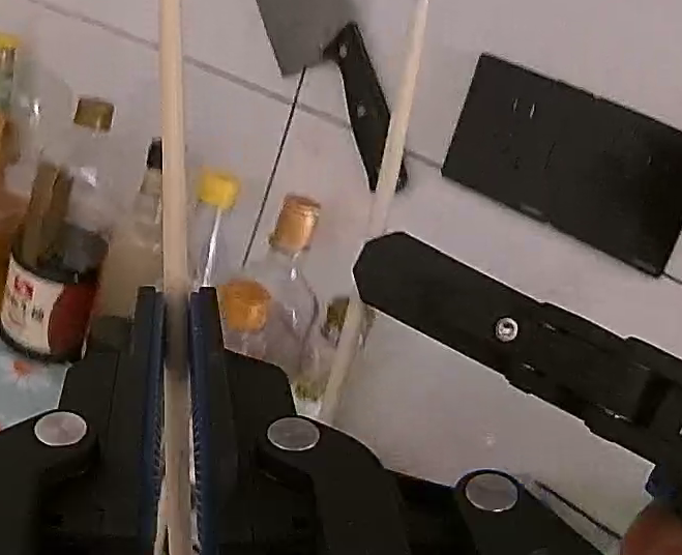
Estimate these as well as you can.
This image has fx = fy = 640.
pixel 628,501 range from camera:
41.4cm.
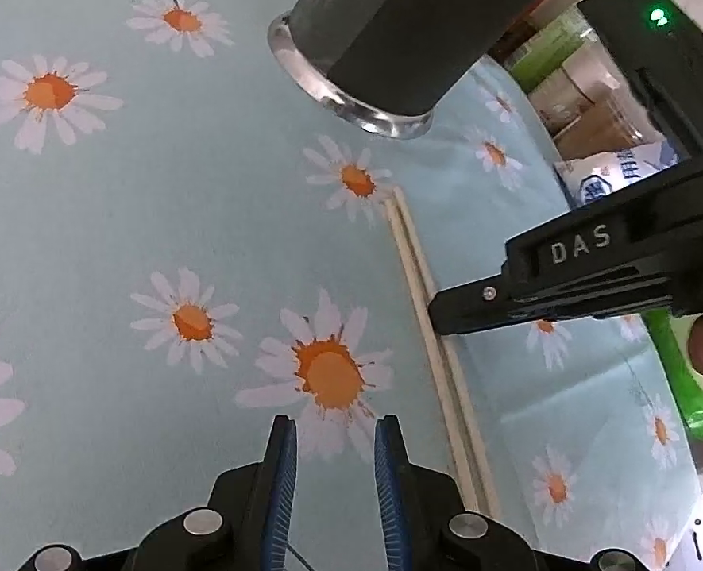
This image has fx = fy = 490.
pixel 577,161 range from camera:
38.5cm.
